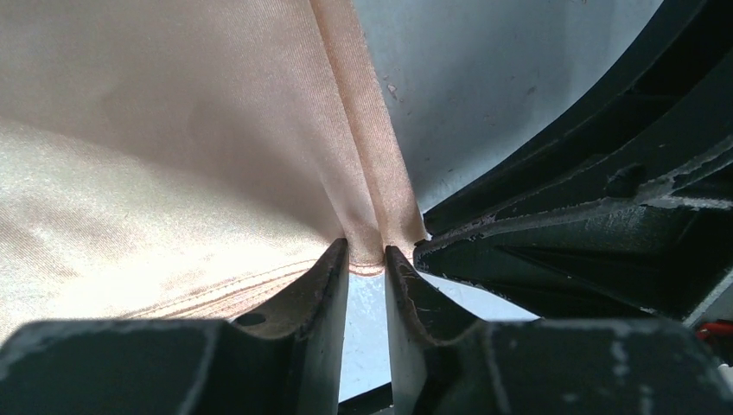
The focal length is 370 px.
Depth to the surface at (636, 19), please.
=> 0.141 m
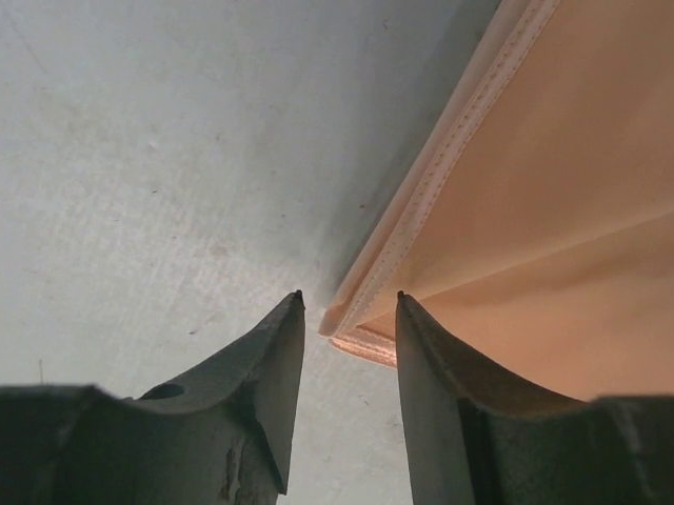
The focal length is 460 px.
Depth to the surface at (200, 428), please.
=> 0.049 m
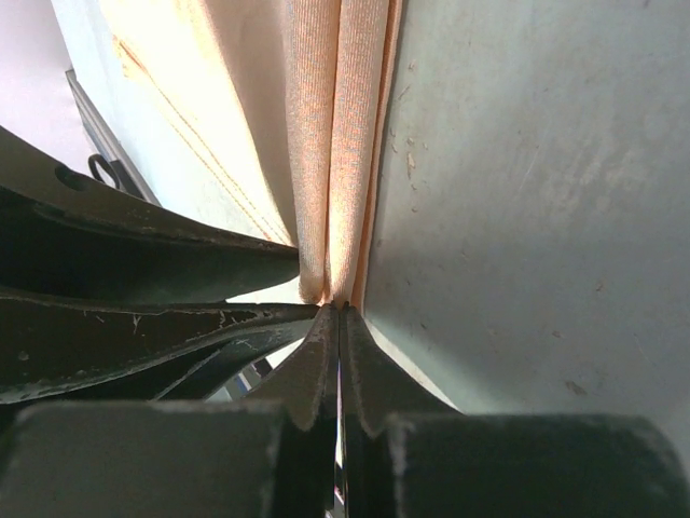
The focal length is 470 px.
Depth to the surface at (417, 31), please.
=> 0.091 m
